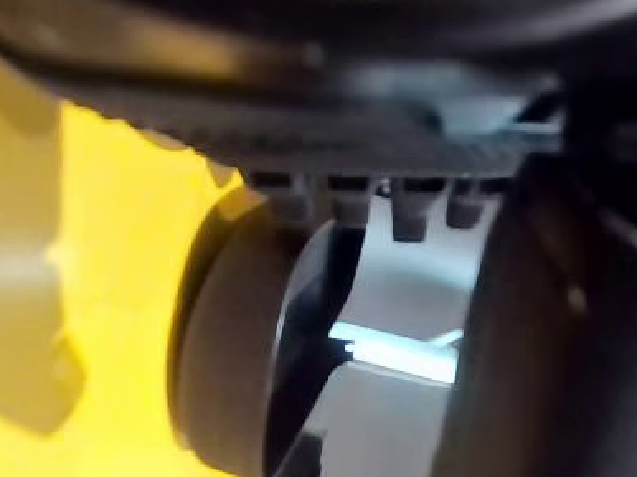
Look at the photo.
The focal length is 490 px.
Question: Which would the camera see as farther away: pixel (542, 152) or pixel (37, 349)?
Answer: Pixel (37, 349).

Question: distance from camera to pixel (165, 164)?
Answer: 16.5 cm.

Question: Depth estimate for pixel (585, 306), please.
Answer: 4.6 cm.

